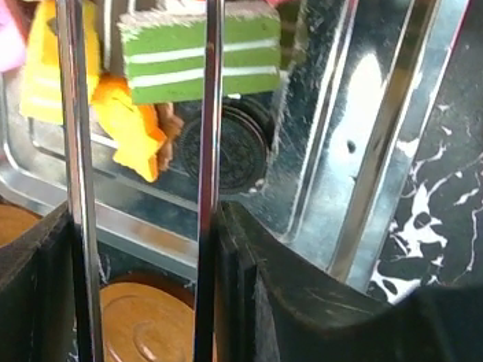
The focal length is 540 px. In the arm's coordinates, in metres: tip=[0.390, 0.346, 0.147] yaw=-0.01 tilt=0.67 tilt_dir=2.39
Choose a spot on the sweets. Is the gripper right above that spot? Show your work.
Sweets: pixel (179, 50)
Where the gripper would land: (291, 83)
Offset right in the picture ≈ -0.034 m
Offset up in the picture ≈ 0.022 m
Picture right, in the arm's axes = (cos(yaw), sin(yaw)) = (cos(-0.01), sin(-0.01)) = (1.000, -0.010)
Picture up, in the arm's axes = (-sin(yaw), cos(yaw)) = (0.010, 1.000)
Move = offset right × picture right + offset up × picture up = -0.034 × (1.000, -0.010) + 0.022 × (0.010, 1.000) = (-0.034, 0.022) m
Goal = tip + move = (0.390, 0.346) + (-0.034, 0.022) = (0.356, 0.368) m
Distance to move = √((-0.034)² + 0.022²) = 0.040 m
Lined up (within 0.02 m)? 0.040 ≥ 0.02, so no
